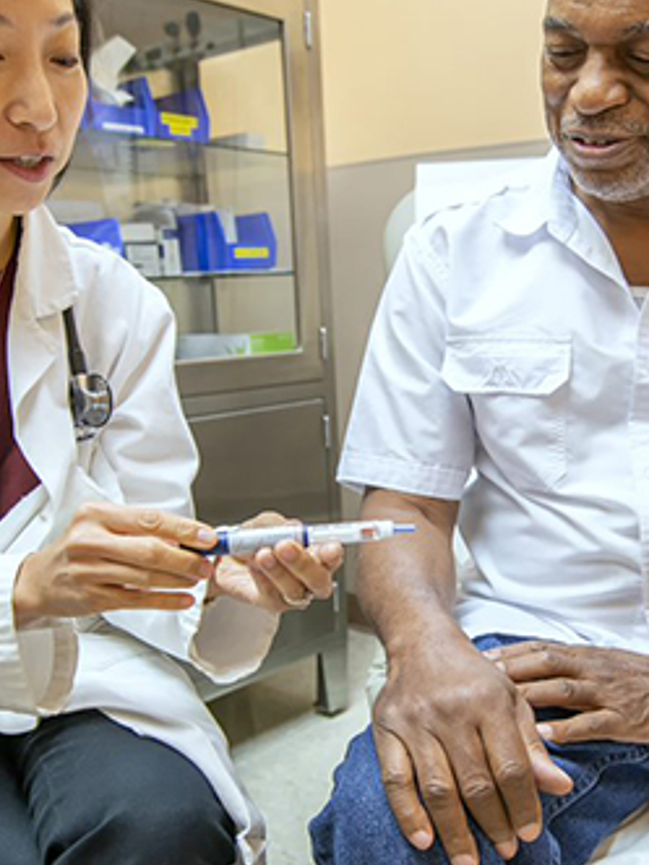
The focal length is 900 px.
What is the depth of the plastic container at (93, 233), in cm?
182.7
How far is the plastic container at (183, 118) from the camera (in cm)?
203.7
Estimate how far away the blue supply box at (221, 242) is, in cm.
207.8
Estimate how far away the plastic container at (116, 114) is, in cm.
190.9
